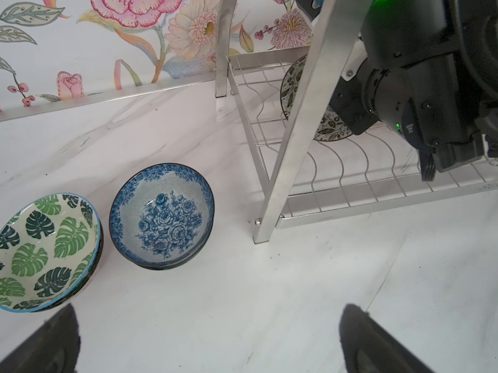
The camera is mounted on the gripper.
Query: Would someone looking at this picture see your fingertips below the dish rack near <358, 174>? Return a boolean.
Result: true
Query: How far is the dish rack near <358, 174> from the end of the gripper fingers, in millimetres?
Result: 378 millimeters
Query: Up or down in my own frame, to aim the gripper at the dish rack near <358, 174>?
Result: down
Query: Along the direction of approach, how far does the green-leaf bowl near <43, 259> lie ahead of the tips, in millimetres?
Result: 179 millimeters
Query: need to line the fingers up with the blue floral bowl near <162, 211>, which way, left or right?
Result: left
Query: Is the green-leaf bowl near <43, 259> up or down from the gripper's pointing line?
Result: down
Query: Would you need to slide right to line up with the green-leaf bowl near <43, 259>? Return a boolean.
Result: false
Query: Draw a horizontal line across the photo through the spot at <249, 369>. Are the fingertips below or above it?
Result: above
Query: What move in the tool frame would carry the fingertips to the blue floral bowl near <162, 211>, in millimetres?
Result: 61 millimeters left, 110 millimeters down, 220 millimeters forward
